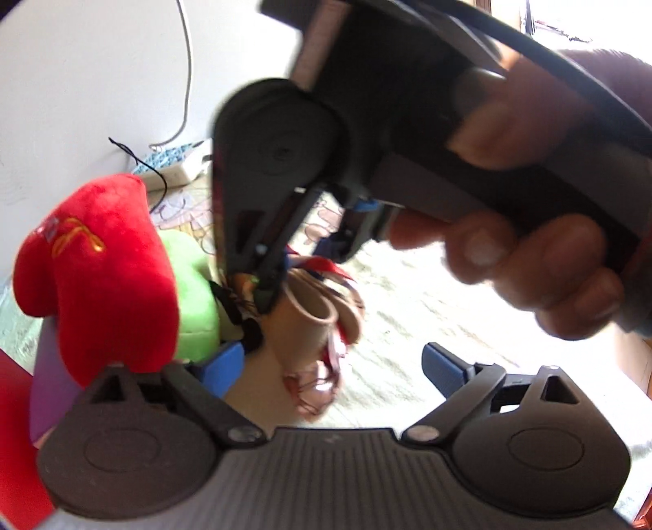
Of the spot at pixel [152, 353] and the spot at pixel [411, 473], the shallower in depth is the spot at pixel [411, 473].
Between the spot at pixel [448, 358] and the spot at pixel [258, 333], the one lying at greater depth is the spot at pixel [258, 333].
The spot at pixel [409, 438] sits 59 millimeters from the camera.
